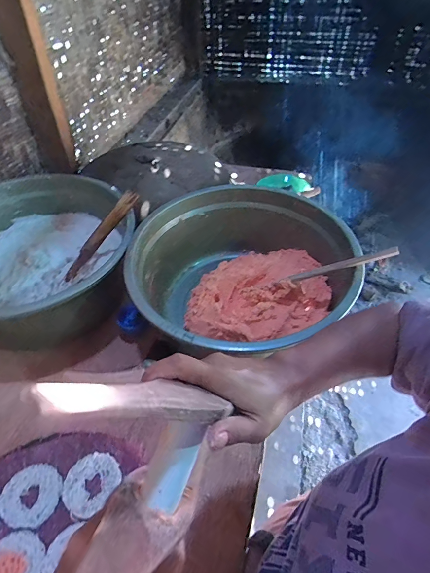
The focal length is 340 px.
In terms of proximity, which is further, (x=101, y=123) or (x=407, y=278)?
(x=407, y=278)

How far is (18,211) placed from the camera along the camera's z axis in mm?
837

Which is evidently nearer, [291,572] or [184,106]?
[291,572]

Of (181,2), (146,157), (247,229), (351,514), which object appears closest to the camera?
(351,514)

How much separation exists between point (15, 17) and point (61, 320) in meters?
0.74

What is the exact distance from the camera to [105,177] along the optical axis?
3.026 feet

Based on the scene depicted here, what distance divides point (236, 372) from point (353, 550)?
16.1 cm

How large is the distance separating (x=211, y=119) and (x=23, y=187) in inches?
66.74

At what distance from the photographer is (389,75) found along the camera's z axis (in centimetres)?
175.0

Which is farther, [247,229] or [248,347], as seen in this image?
[247,229]

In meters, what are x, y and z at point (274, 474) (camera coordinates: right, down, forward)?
(0.233, 0.738, 1.345)

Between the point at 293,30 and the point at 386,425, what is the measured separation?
200.9 cm

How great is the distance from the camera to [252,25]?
1885 mm

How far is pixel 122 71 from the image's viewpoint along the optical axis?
137.3 centimetres

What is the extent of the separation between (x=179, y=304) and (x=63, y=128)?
686mm

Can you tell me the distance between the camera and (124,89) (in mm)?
1431

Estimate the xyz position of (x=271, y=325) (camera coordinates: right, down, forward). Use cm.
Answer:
(10.0, 7.0, 60.9)

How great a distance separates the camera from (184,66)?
200.8 centimetres

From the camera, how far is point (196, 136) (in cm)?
196.9

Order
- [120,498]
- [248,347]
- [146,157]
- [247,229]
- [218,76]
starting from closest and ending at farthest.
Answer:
[120,498] → [248,347] → [247,229] → [146,157] → [218,76]

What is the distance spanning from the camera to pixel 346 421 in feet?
4.83

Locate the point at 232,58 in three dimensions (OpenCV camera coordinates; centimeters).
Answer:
(9.9, -132.8, 200.1)

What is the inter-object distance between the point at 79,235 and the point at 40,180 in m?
0.16
